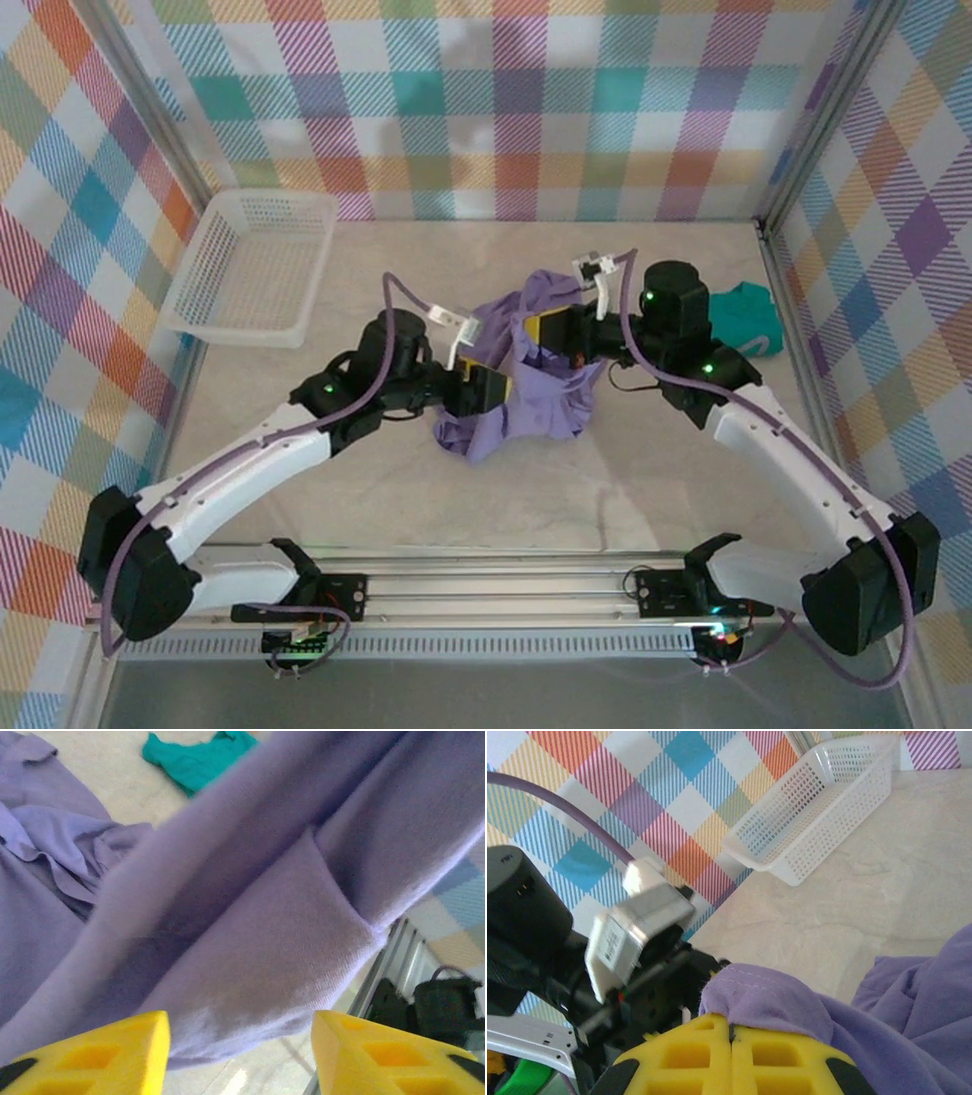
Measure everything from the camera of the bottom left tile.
- tool-frame planar end effector move to the shirt seen at (257, 952): right by 0.6 centimeters, then up by 1.3 centimeters
- remaining stroke from the gripper tips to the shirt seen at (257, 952): 2.2 centimeters
